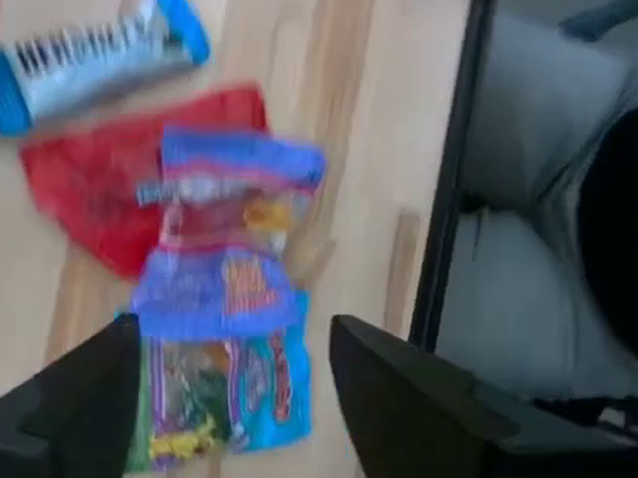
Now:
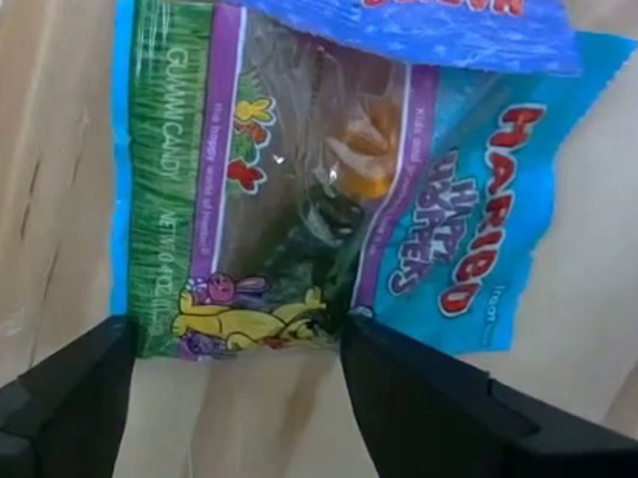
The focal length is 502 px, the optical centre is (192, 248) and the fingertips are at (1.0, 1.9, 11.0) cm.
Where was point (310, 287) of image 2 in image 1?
[209, 417]
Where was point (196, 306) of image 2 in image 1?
[157, 439]
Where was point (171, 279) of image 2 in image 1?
[143, 430]
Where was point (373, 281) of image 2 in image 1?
[234, 412]
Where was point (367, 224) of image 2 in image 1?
[226, 384]
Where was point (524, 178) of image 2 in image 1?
[288, 356]
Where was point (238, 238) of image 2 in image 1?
[172, 406]
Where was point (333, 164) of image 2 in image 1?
[206, 365]
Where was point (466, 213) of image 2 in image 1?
[267, 376]
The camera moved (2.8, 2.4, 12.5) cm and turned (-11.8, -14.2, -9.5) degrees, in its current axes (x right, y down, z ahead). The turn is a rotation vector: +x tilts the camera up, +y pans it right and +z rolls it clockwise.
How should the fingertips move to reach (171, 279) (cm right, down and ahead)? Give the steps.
Same point in image 1: (143, 430)
Lens distortion: small
Corrected for the turn = (143, 430) rotated by (11.8, 14.2, 9.5) degrees = (248, 320)
Disparity in x = 248 - 171 = 77 px
Pixels from centre = 248 - 192 = 56 px
Depth = (focal length * move right - pixels from centre * move ahead) / disparity = (502 * 2.8 - 56 * 12.5) / 77 = (1405.6 - 700) / 77 = 705.6 / 77 = 9.2 cm
Right of the camera = (x - centre x) * depth / focal length = (171 - 192) * 9.2 / 502 = -0.4 cm
Down from the camera = (y - centre y) * depth / focal length = (279 - 248) * 9.2 / 502 = 0.6 cm
Offset = (right, down, depth) - fingertips = (-0.4, 0.6, 9.2) - (1.0, 1.9, 11.0) = (-1.4, -1.3, -1.8) cm
Would closing now pinch that exact spot? no
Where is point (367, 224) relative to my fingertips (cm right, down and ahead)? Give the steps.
Same point in image 1: (226, 384)
Lens distortion: small
Corrected for the turn = (226, 384) rotated by (11.8, 14.2, 9.5) degrees = (337, 295)
Disparity in y = 295 - 224 = 71 px
Pixels from centre = 295 - 248 = 47 px
Depth = (focal length * move down - pixels from centre * move ahead) / disparity = (502 * 2.4 - 47 * 12.5) / 71 = (1204.8 - 587.5) / 71 = 617.3 / 71 = 8.7 cm
Right of the camera = (x - centre x) * depth / focal length = (367 - 192) * 8.7 / 502 = 3.0 cm
Down from the camera = (y - centre y) * depth / focal length = (224 - 248) * 8.7 / 502 = -0.4 cm
Offset = (right, down, depth) - fingertips = (3.0, -0.4, 8.7) - (1.0, 1.9, 11.0) = (2.0, -2.3, -2.3) cm
Would closing now pinch that exact spot? no
